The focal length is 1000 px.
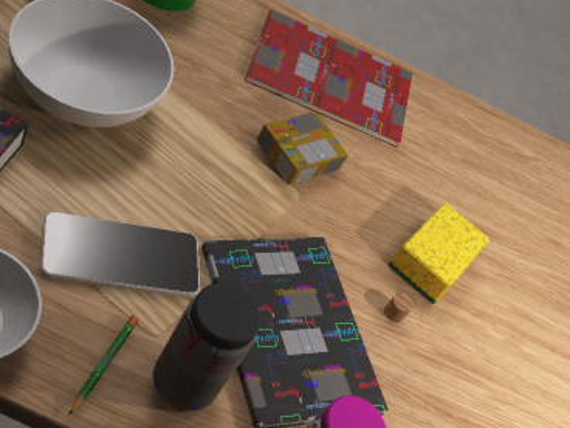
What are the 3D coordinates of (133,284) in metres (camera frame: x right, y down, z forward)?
(-0.148, 0.069, 0.973)

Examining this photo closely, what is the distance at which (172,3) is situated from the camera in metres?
1.24

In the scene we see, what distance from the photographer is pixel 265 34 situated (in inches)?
50.39

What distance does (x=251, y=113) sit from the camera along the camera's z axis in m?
1.20

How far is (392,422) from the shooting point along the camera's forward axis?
100.2cm

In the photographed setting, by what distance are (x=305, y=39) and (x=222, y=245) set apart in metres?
0.38

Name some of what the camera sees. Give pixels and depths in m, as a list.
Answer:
- phone (120, 255): 0.988 m

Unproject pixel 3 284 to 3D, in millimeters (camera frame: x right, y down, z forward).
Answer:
(-260, 65, 913)

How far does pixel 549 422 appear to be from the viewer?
1.08 m

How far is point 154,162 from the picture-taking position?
1090 millimetres

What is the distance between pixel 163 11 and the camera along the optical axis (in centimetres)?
124.8

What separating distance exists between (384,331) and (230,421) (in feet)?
0.72

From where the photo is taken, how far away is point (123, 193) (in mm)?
1047
